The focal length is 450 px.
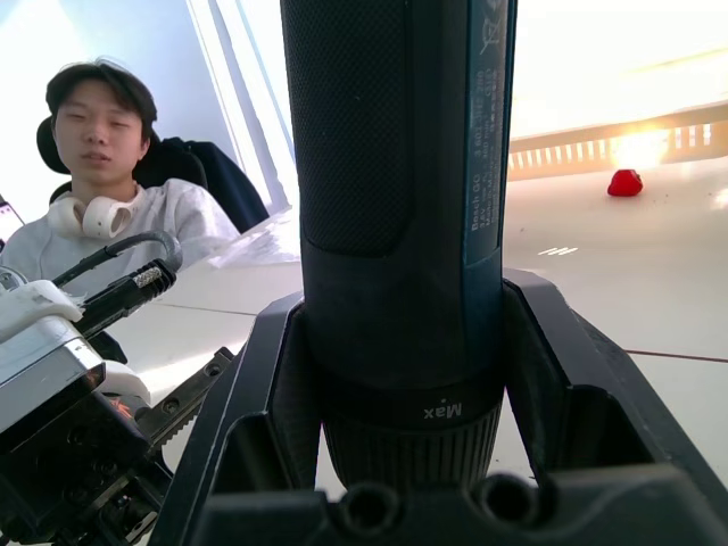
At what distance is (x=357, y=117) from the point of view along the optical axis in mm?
62

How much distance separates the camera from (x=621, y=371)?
64 mm

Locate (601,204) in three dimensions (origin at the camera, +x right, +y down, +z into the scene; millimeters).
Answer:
(248, -71, 461)

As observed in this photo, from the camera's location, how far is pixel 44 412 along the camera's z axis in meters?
0.127

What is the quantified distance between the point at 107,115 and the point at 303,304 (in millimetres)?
967

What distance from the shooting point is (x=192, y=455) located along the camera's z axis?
0.061m

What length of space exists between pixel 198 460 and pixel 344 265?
35mm

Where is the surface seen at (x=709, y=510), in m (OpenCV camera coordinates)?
(0.040, 0.028, 0.051)

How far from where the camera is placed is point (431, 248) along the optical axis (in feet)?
0.217

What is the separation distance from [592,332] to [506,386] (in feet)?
0.068

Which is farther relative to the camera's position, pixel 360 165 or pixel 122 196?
pixel 122 196

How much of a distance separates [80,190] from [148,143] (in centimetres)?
16.7

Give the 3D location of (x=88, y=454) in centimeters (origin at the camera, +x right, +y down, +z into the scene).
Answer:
(-8.8, 5.8, 13.7)

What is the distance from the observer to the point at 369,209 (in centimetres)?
6.6

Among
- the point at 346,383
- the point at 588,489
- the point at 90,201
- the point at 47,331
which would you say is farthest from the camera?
the point at 90,201

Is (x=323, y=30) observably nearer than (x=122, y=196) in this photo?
Yes

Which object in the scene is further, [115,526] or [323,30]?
[115,526]

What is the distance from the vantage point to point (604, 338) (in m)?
0.070

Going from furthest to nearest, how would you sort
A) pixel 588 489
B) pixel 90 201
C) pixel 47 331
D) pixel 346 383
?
pixel 90 201 → pixel 47 331 → pixel 346 383 → pixel 588 489

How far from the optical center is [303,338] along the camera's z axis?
83mm

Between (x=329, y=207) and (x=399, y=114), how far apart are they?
0.018 m

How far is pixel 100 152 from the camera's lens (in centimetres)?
86.1
